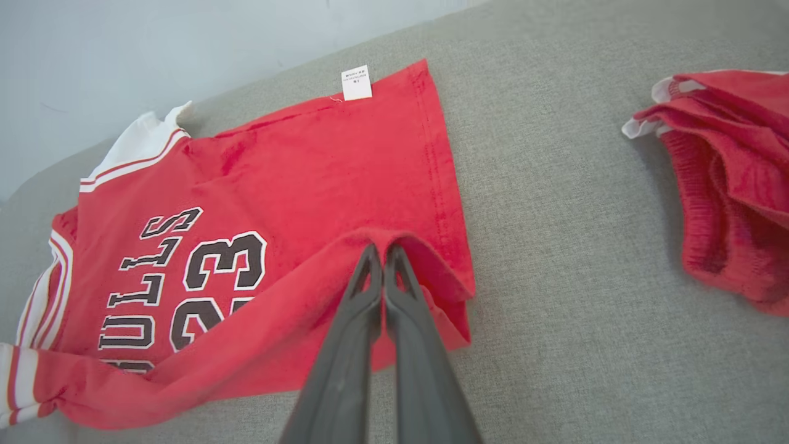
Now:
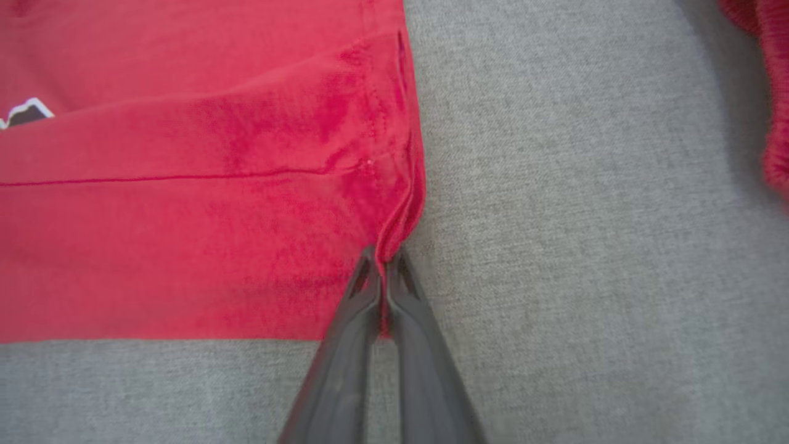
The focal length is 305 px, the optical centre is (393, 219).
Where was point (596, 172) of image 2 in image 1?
[577, 267]
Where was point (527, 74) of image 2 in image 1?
[532, 207]
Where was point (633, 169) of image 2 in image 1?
[601, 264]
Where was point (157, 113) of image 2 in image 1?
[327, 239]
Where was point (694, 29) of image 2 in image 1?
[645, 166]
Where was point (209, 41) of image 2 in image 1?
[349, 195]
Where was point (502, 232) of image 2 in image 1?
[522, 304]
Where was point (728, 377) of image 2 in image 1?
[674, 394]
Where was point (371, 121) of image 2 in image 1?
[442, 241]
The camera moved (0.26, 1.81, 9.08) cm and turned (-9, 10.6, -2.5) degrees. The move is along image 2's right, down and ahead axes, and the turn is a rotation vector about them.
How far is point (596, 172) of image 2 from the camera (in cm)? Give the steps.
In image 1: (577, 267)
Lens distortion: small
With the camera's turn undone = (577, 267) rotated by (9, -10.6, 2.5) degrees = (504, 223)
Shift in x = 504 − 596 = -92 px
Pixels from centre = 504 − 393 = 111 px
Depth = (focal length × move right − pixels from centre × move ahead) / shift = (305 × 0.26 − 111 × 9.08) / (-92) = (79.3 − 1007.88) / (-92) = -928.58 / (-92) = 10.1 cm
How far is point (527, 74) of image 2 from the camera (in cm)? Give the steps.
In image 1: (532, 207)
Lens distortion: small
With the camera's turn undone = (532, 207) rotated by (9, -10.6, 2.5) degrees = (471, 165)
Shift in y = 165 − 74 = 91 px
Pixels from centre = 165 − 219 = -54 px
Depth = (focal length × move down − pixels from centre × move ahead) / shift = (305 × 1.81 − (-54) × 9.08) / 91 = (552.05 − (-490.32)) / 91 = 1042.37 / 91 = 11.5 cm
